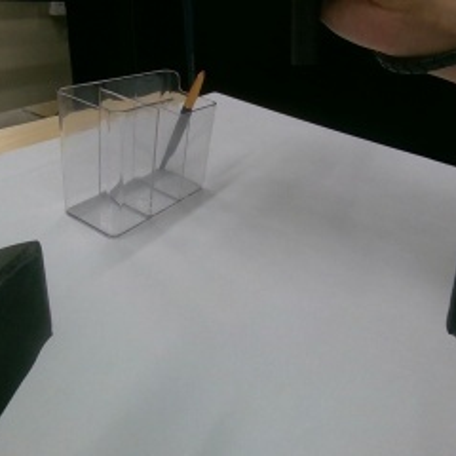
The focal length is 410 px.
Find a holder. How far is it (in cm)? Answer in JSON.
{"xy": [118, 179], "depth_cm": 29.8}
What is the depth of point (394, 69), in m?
0.315
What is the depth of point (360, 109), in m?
0.915
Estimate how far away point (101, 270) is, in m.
0.290
